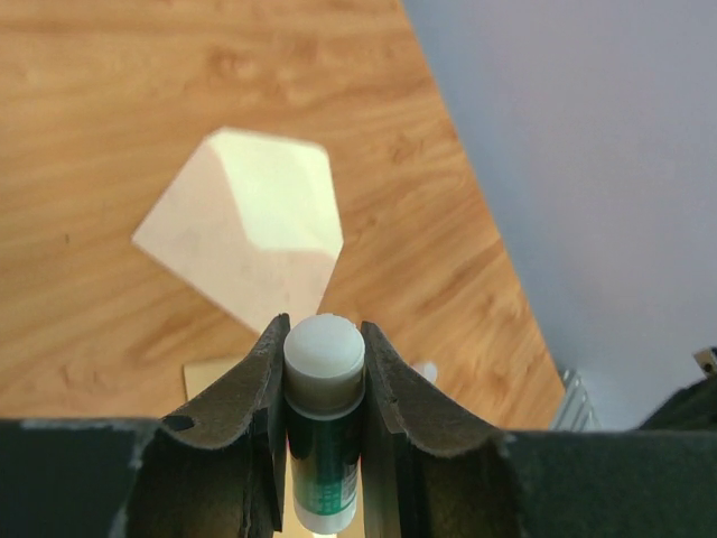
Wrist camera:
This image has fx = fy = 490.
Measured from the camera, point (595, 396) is 0.811 m away.
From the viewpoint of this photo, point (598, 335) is 0.771 m away.
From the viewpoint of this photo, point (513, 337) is 0.680 m away.
